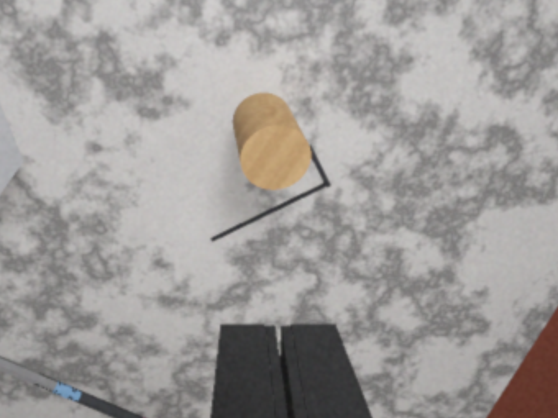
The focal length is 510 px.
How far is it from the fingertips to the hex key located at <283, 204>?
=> 167mm
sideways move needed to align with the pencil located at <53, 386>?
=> left by 111mm
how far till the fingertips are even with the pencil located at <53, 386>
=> 147mm
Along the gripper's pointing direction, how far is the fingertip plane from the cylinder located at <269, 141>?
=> 114mm
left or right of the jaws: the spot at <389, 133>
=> right
